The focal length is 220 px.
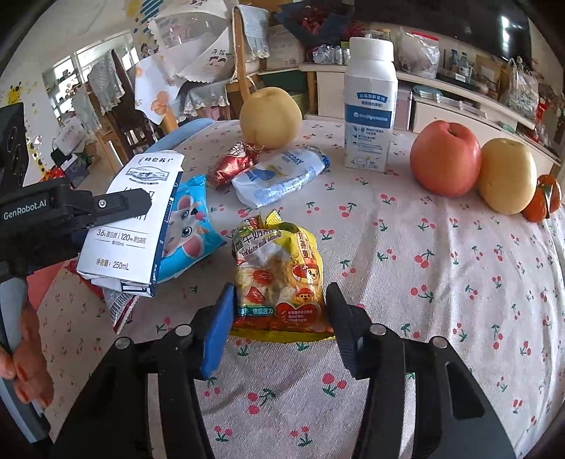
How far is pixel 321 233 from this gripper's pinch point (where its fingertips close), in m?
0.056

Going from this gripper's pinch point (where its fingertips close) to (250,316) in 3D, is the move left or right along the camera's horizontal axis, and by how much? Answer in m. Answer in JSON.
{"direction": "left", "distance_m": 0.019}

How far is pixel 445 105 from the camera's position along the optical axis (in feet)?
2.449

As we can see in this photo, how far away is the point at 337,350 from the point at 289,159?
167 mm

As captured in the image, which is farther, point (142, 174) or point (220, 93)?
point (220, 93)

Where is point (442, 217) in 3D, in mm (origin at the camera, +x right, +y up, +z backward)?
(139, 14, -153)

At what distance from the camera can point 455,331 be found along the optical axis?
9.4 cm

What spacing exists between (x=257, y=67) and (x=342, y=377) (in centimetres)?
152.0

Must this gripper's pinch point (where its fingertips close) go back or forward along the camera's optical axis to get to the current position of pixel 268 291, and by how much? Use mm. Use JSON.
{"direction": "back", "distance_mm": 22}

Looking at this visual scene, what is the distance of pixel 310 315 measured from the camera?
10.1cm

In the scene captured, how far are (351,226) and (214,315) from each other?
120mm

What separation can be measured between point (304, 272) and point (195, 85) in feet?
4.790

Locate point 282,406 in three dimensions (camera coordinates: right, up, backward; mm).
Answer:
(-1, -92, -89)

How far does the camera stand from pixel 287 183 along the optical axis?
0.187 m

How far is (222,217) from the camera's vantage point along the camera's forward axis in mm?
190

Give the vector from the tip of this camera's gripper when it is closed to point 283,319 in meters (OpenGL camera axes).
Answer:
(-0.001, -0.006, 0.027)

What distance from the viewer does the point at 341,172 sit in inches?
8.28

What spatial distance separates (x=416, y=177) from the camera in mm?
186

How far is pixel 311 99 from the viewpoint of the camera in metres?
1.115

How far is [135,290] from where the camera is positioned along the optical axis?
0.105 m

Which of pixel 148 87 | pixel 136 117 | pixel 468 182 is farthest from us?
pixel 136 117

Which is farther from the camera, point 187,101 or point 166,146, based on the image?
point 187,101

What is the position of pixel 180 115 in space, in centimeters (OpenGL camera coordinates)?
(-68.7, 77.8, -116.5)

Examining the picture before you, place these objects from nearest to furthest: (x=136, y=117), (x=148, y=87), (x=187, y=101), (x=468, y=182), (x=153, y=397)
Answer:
1. (x=153, y=397)
2. (x=468, y=182)
3. (x=148, y=87)
4. (x=136, y=117)
5. (x=187, y=101)

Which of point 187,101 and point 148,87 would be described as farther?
point 187,101

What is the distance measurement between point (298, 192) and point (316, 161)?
0.119ft

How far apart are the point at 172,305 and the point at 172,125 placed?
1.325m
